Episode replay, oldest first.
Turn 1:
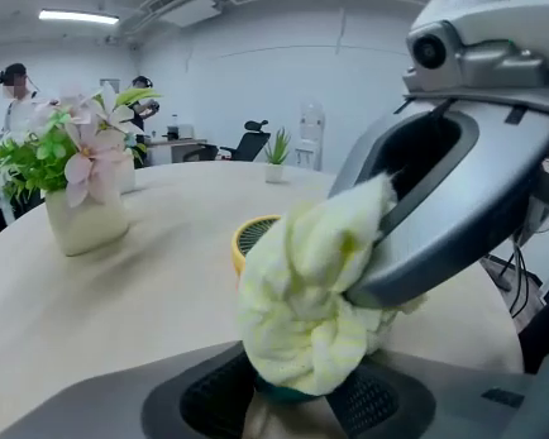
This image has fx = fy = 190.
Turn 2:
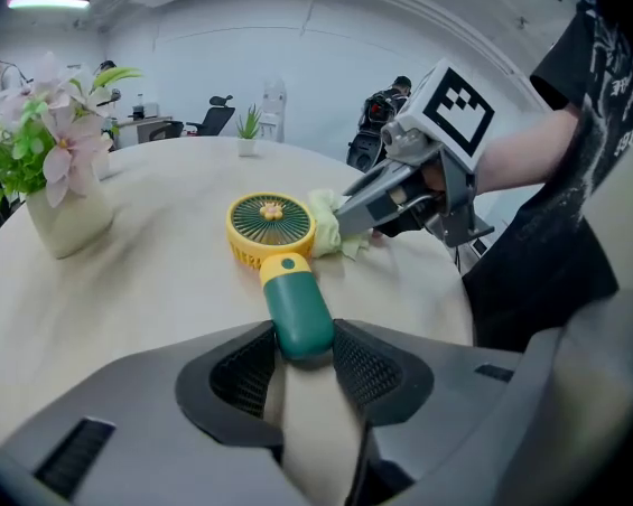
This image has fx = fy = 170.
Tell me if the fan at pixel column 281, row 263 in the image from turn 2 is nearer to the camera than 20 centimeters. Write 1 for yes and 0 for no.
1
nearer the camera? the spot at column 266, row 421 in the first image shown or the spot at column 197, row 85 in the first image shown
spot at column 266, row 421 in the first image shown
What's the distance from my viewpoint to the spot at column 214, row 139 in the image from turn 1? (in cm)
329.0
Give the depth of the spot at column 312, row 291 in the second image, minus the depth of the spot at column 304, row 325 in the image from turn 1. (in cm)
4.8
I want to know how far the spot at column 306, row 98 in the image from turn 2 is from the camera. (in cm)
184.8
